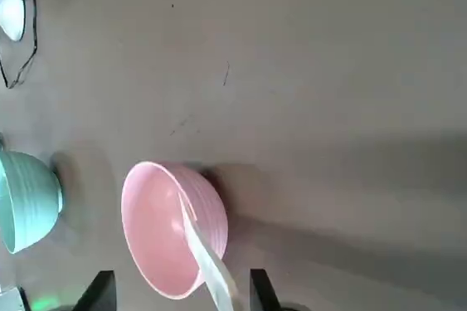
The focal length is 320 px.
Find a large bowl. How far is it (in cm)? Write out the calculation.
Pixel: (25, 188)
Edges: (18, 152), (35, 241)
Span in the image = sqrt((35 - 18)^2 + (241 - 152)^2) = 91 px
Actual span ≈ 16.6 cm
Depth = focal length * actual span / span in the image = 320 * 16.6 / 91 = 58.4 cm
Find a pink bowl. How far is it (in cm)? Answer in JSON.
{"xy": [153, 220], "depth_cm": 32.9}
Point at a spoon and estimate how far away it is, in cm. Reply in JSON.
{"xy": [221, 284], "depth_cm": 16.7}
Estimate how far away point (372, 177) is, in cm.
19.3
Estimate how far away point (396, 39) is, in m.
0.173
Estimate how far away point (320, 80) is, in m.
0.208
